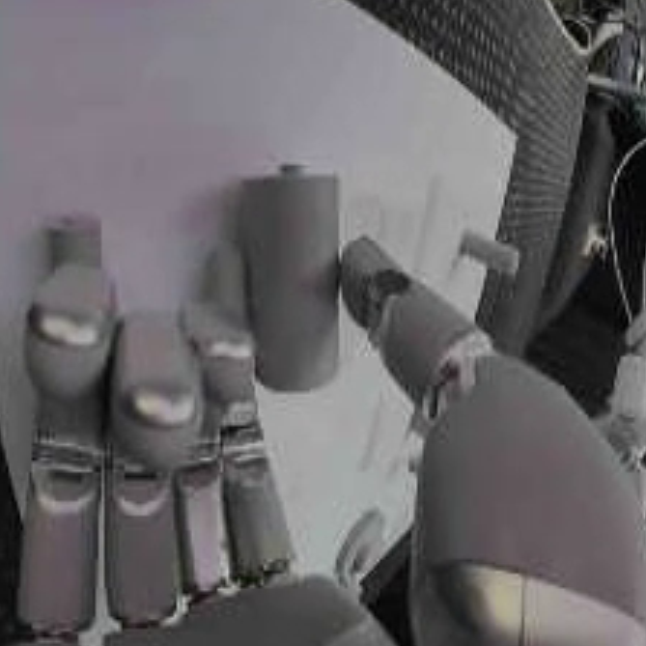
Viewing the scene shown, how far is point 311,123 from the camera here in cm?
15.0

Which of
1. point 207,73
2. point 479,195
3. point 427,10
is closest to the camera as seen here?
point 207,73

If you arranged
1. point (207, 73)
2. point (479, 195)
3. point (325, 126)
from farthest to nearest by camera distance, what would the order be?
point (479, 195) → point (325, 126) → point (207, 73)

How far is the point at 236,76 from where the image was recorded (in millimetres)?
119

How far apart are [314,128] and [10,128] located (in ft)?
0.361

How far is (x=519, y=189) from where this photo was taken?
39.0 cm

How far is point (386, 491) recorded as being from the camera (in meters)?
0.341

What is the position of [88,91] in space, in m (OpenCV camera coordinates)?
(-0.062, -0.052, 0.087)

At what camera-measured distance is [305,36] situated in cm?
13.5

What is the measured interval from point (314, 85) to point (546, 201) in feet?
1.604

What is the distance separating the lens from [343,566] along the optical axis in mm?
304

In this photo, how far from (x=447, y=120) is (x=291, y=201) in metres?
0.148

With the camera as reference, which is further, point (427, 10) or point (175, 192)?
point (427, 10)

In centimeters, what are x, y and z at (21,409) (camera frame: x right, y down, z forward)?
(-9.2, 2.0, 9.5)

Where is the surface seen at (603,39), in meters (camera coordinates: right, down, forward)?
(1.218, -0.995, 1.284)

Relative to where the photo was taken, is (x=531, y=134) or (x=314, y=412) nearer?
(x=314, y=412)

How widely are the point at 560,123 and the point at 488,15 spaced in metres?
0.314

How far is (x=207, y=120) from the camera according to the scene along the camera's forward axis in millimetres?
117

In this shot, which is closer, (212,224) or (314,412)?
(212,224)

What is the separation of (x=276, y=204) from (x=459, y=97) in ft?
0.553

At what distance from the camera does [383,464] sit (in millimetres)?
312

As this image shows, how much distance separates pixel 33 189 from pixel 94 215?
0.062 ft

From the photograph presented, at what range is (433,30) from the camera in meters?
0.194
